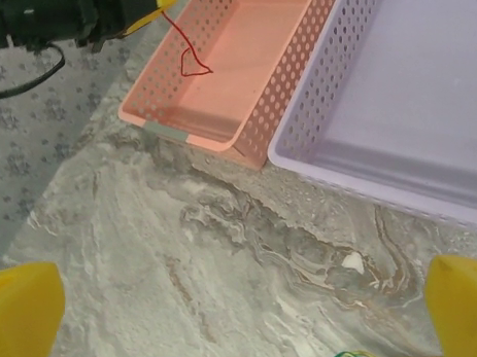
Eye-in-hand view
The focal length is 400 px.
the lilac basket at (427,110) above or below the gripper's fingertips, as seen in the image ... above
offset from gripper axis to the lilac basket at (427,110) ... right by 19.9 centimeters; down by 9.4 centimeters
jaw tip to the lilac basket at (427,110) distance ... 38.9 centimeters
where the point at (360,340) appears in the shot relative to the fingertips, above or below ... below
